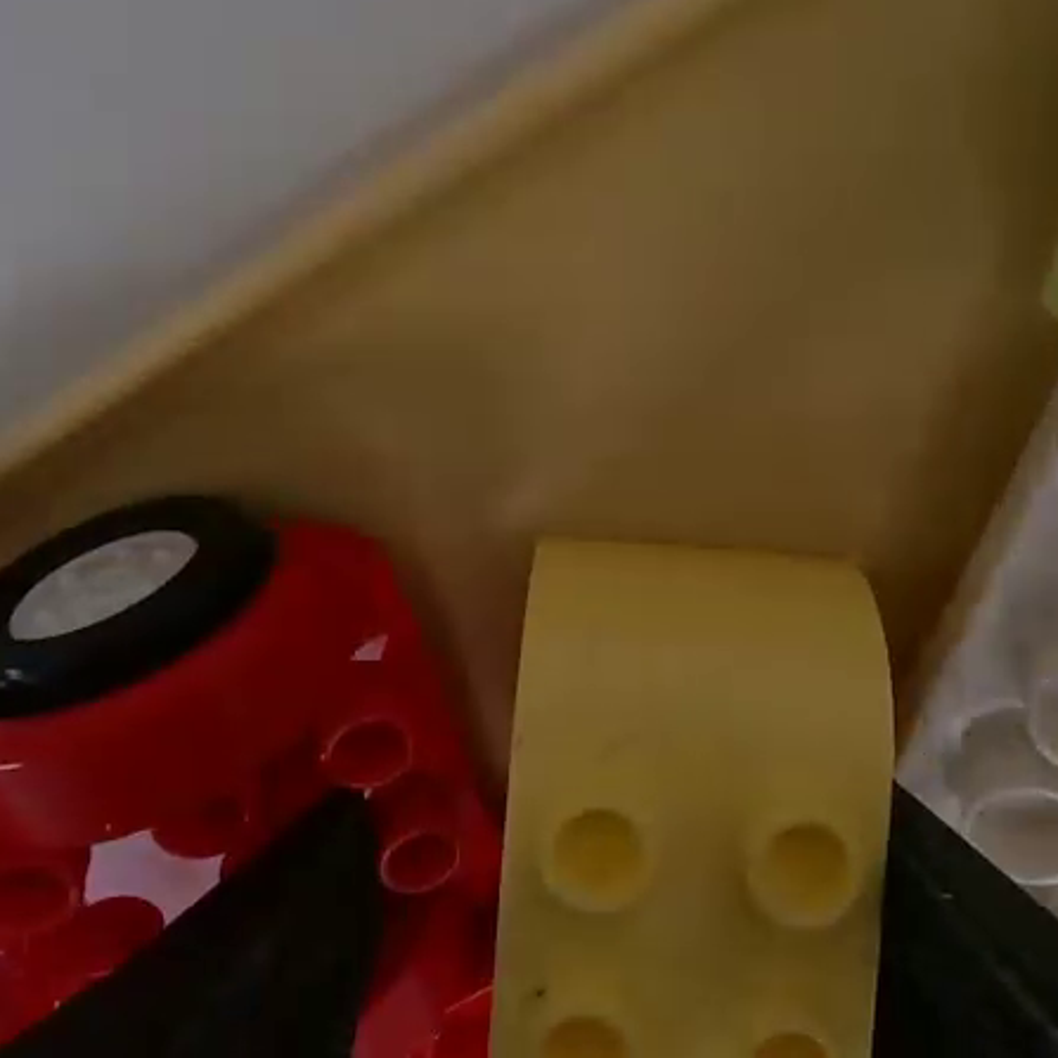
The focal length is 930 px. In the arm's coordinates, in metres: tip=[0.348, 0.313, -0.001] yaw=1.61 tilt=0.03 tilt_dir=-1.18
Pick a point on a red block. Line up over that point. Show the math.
Red block: at (275, 680)
Where the gripper would land: (607, 834)
Offset right in the image ≈ -0.027 m
Offset up in the image ≈ 0.026 m
Image right, in the arm's axes = (cos(yaw), sin(yaw)) = (cos(1.61), sin(1.61)) = (-0.039, 0.999)
Image up, in the arm's axes = (-sin(yaw), cos(yaw)) = (-0.999, -0.039)
Move = offset right × image right + offset up × image up = -0.027 × (-0.039, 0.999) + 0.026 × (-0.999, -0.039) = (-0.025, -0.028) m
Goal = tip + move = (0.348, 0.313) + (-0.025, -0.028) = (0.323, 0.285) m
Length of the move = √((-0.025)² + (-0.028)²) = 0.038 m
Lined up before the move (within 0.02 m)? 0.038 ≥ 0.02, so no
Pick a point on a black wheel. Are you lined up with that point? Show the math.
Black wheel: at (110, 604)
Where the gripper would land: (607, 834)
Offset right in the image ≈ -0.041 m
Offset up in the image ≈ 0.032 m
Image right, in the arm's axes = (cos(yaw), sin(yaw)) = (cos(1.61), sin(1.61)) = (-0.039, 0.999)
Image up, in the arm's axes = (-sin(yaw), cos(yaw)) = (-0.999, -0.039)
Move = offset right × image right + offset up × image up = -0.041 × (-0.039, 0.999) + 0.032 × (-0.999, -0.039) = (-0.030, -0.042) m
Goal = tip + move = (0.348, 0.313) + (-0.030, -0.042) = (0.318, 0.271) m
Length of the move = √((-0.030)² + (-0.042)²) = 0.052 m
Lined up (within 0.02 m)? 0.052 ≥ 0.02, so no
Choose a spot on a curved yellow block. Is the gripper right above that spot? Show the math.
Curved yellow block: at (699, 659)
Where the gripper would land: (607, 834)
Offset right in the image ≈ 0.009 m
Offset up in the image ≈ 0.026 m
Image right, in the arm's axes = (cos(yaw), sin(yaw)) = (cos(1.61), sin(1.61)) = (-0.039, 0.999)
Image up, in the arm's axes = (-sin(yaw), cos(yaw)) = (-0.999, -0.039)
Move = offset right × image right + offset up × image up = 0.009 × (-0.039, 0.999) + 0.026 × (-0.999, -0.039) = (-0.026, 0.008) m
Goal = tip + move = (0.348, 0.313) + (-0.026, 0.008) = (0.322, 0.321) m
Length of the move = √((-0.026)² + 0.008²) = 0.027 m
Lined up (within 0.02 m)? 0.027 ≥ 0.02, so no
